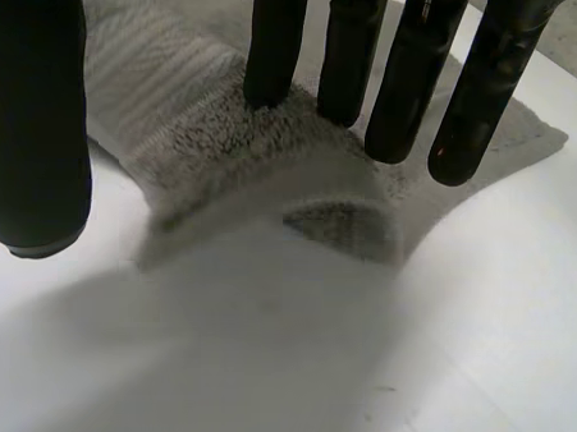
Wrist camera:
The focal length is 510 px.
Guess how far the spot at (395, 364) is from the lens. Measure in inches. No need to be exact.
Approx. 7 in

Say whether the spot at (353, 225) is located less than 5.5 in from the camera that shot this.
Nope

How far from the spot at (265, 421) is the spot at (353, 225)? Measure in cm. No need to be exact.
Approx. 9 cm

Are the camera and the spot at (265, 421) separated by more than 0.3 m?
Nope

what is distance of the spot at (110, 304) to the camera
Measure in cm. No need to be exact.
Approx. 14 cm

